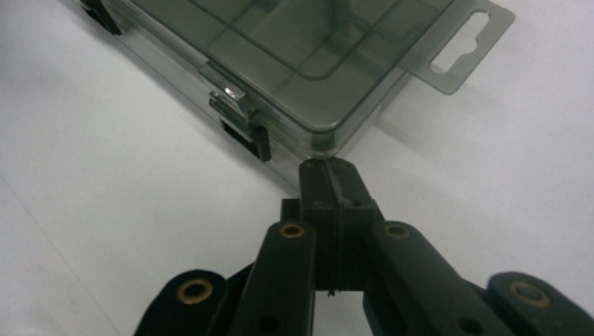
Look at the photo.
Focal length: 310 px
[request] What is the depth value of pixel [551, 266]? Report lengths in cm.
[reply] Approx. 11.3 cm.
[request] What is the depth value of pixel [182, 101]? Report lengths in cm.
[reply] Approx. 15.6 cm.
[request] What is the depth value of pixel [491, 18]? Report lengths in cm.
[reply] Approx. 10.8 cm.
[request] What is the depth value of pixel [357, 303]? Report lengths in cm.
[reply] Approx. 11.6 cm.
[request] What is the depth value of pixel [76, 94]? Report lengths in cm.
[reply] Approx. 16.6 cm.
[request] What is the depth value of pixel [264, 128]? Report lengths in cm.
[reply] Approx. 11.5 cm.
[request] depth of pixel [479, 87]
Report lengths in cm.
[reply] Approx. 13.9 cm.
